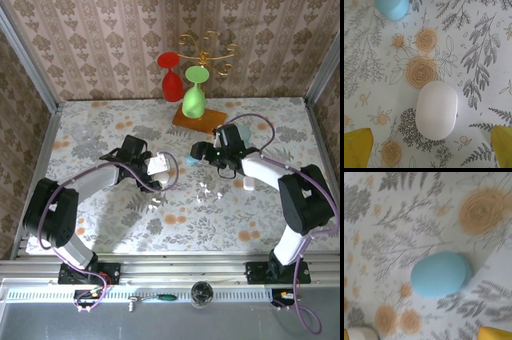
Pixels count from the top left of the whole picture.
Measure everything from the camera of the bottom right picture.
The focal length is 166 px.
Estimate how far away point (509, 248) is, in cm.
14.3
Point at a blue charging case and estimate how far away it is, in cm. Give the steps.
Position in the image: (440, 274)
Edges: (434, 254), (447, 294)
Size in the image = √((447 - 434)² + (294 - 254)²) = 42 px
Actual size ≈ 4.0 cm
Distance = focal length · actual size / size in the image = 166 · 4.0 / 42 = 15.8 cm
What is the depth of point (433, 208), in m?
0.192
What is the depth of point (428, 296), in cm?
16.2
